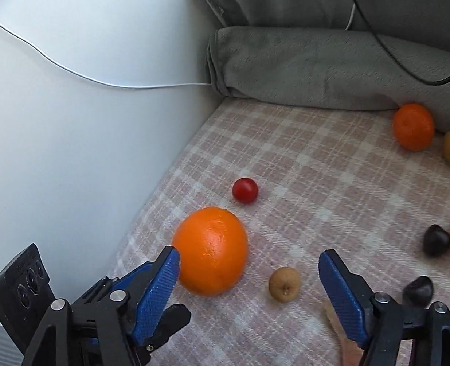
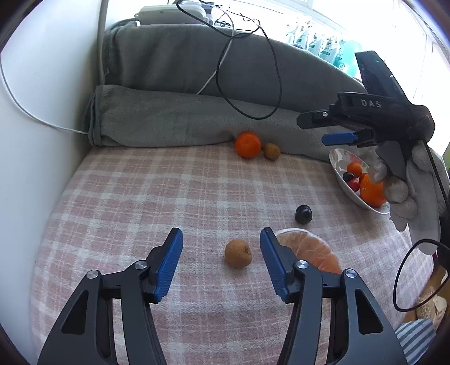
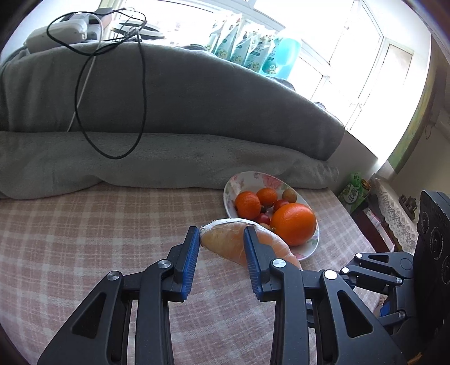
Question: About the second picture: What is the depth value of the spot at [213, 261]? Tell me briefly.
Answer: Close to 154 mm.

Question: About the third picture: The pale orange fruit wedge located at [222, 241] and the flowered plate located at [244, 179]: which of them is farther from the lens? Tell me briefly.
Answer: The flowered plate, by depth.

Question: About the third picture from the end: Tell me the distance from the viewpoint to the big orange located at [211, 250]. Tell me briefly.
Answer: Somewhere near 154 mm.

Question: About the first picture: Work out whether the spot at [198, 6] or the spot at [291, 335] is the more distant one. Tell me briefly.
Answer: The spot at [198, 6] is further.

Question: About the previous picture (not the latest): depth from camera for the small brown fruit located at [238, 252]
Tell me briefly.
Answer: 146 mm.

